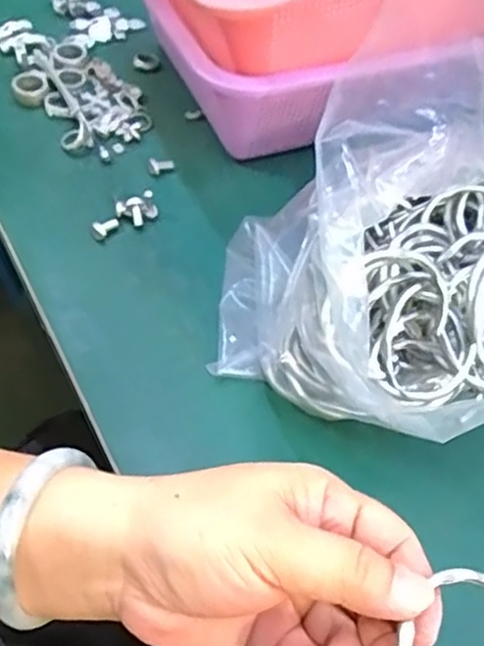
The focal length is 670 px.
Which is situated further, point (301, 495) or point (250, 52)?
point (250, 52)

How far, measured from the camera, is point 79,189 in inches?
19.13

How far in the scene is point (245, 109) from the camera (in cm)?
46.8

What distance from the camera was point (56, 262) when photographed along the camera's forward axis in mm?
455

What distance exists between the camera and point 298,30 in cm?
43.2

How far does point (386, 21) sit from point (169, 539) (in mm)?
366

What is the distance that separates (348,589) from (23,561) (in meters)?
0.11

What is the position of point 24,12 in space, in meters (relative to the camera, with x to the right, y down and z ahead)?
(-0.177, -0.247, 0.615)

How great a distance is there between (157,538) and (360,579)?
0.213 ft

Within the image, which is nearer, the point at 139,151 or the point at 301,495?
the point at 301,495

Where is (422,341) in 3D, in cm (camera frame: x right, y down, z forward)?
(9.9, 1.2, 37.0)

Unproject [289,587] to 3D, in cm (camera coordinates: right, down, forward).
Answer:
(1.5, 8.2, 19.9)

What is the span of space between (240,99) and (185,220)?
0.08 metres

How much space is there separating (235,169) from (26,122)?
15.7 centimetres

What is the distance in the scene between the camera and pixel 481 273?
0.35 metres

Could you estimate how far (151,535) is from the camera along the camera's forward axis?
0.21 meters

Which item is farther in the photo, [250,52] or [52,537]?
[250,52]

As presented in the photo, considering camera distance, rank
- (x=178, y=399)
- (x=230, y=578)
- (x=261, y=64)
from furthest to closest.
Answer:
(x=261, y=64) → (x=178, y=399) → (x=230, y=578)

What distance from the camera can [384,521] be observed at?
22.8 centimetres

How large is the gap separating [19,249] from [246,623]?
0.32 metres

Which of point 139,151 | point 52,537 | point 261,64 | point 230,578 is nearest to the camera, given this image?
point 230,578

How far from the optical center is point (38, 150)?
1.682 feet

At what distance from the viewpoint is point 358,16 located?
0.44 meters
